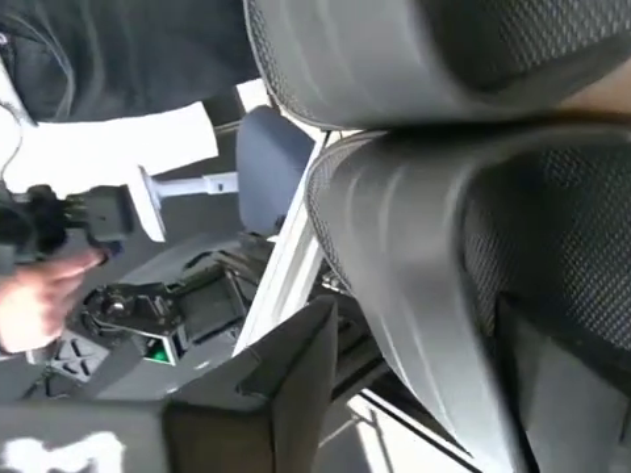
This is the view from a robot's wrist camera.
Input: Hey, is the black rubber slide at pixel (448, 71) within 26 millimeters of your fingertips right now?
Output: Nope
